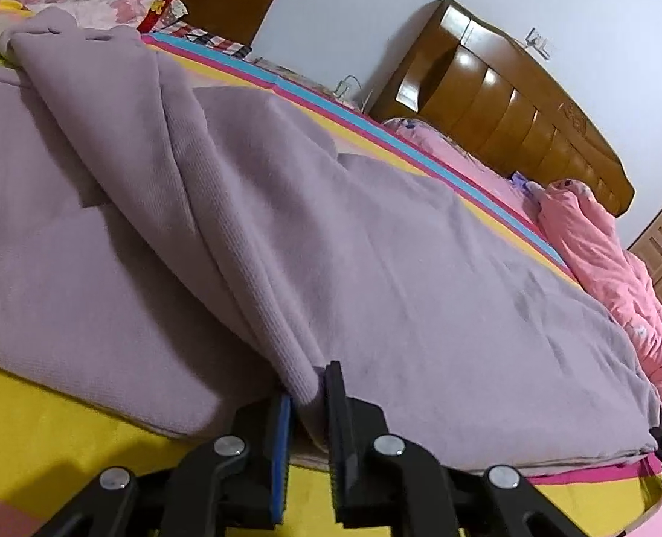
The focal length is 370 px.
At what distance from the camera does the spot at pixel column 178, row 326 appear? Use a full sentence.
From the lens, the spot at pixel column 178, row 326 is about 0.118 m away.

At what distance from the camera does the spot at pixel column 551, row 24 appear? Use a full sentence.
From the lens, the spot at pixel column 551, row 24 is about 1.293 m away.

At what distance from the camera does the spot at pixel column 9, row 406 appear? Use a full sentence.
From the lens, the spot at pixel column 9, row 406 is about 0.072 m away.

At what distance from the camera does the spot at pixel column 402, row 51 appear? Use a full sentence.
From the lens, the spot at pixel column 402, row 51 is about 1.414 m away.

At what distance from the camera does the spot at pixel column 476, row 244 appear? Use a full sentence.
From the lens, the spot at pixel column 476, row 244 is about 0.325 m away.

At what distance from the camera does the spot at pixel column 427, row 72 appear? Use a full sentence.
From the lens, the spot at pixel column 427, row 72 is about 1.388 m away.

